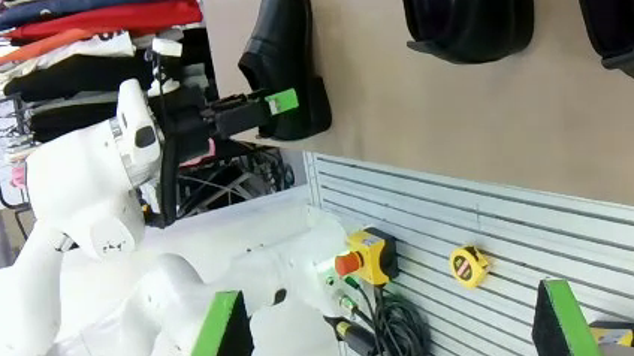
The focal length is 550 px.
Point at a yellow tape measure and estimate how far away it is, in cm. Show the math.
Location: (467, 262)
Endpoints: (454, 251), (482, 278)
Span in pixels = sqrt((482 - 454)**2 + (278 - 251)**2) = 39 px
Real span ~ 5.7 cm
Depth = focal length * real span / span in pixels = 550 * 5.7 / 39 = 80.4 cm
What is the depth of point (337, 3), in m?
0.670
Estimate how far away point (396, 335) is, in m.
0.965
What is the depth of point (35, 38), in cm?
159.9
